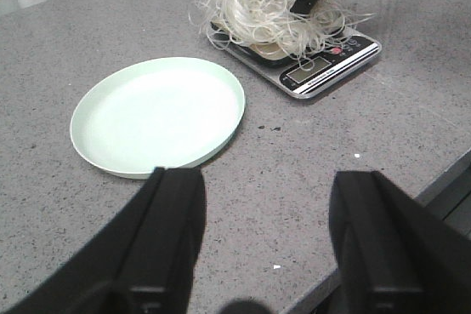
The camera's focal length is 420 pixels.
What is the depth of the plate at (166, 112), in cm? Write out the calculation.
True size ≈ 17.9 cm
Edges: (70, 138), (244, 95)
Size in the image = √((244 − 70)² + (138 − 95)²) = 179 px
Depth = focal length × true size / size in the image = 420 × 17.9 / 179 = 42.0 cm
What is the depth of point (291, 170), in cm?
40.1
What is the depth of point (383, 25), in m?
0.59
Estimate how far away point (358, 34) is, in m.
0.54
